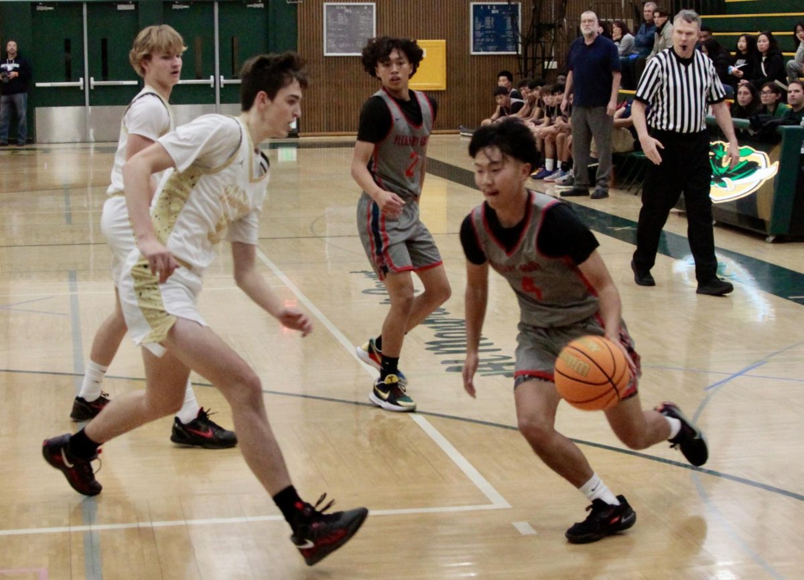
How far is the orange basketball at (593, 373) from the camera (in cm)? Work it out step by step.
Endpoints: (553, 373), (632, 373)
True span: about 25.4 cm
Apparent span = 632 - 553 = 79 px
Focal length: about 1130 px
Distance = focal length * true span / apparent span = 1130 * 25.4 / 79 = 363.3 cm
